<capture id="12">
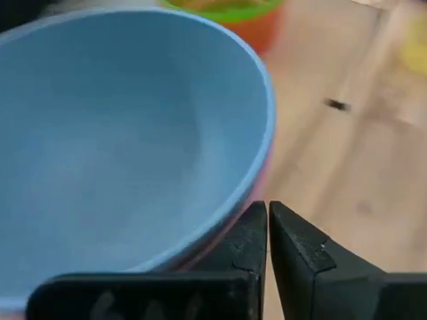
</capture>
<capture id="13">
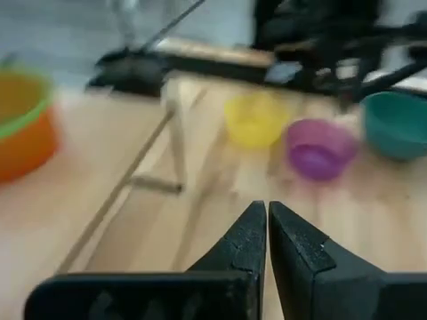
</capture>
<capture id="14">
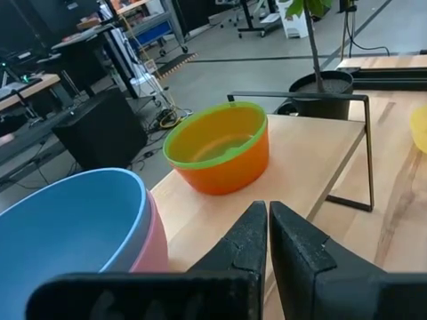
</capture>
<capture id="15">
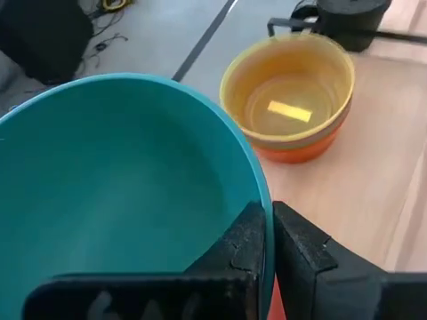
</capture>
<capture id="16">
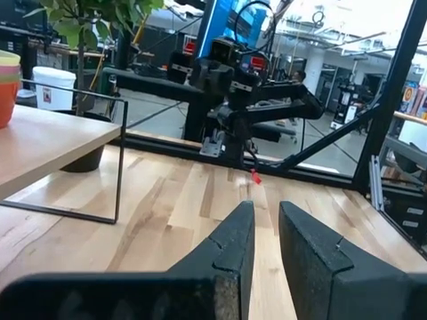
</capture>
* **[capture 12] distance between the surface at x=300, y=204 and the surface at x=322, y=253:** 0.287 meters
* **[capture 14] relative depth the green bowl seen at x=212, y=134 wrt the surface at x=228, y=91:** -2.806 meters
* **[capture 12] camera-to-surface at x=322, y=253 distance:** 0.063 meters
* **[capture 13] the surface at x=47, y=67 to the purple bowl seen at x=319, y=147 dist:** 2.685 meters
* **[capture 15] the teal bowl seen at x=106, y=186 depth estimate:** 0.171 meters
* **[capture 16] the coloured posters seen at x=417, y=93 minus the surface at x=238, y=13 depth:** 1.786 meters
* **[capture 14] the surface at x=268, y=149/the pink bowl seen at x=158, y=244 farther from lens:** the surface at x=268, y=149
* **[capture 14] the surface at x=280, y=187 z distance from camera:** 0.284 meters
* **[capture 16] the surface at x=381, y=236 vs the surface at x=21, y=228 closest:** the surface at x=21, y=228
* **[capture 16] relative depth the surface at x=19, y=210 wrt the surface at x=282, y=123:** -0.722 meters
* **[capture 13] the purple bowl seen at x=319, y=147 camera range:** 0.505 meters
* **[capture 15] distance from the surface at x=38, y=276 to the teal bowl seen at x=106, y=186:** 0.056 meters
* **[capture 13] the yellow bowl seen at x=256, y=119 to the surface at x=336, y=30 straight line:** 0.289 meters
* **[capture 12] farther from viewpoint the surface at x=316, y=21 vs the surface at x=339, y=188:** the surface at x=339, y=188
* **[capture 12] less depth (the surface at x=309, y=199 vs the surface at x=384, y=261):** the surface at x=384, y=261
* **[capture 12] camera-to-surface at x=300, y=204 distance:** 0.337 meters
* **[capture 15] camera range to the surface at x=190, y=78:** 1.867 meters
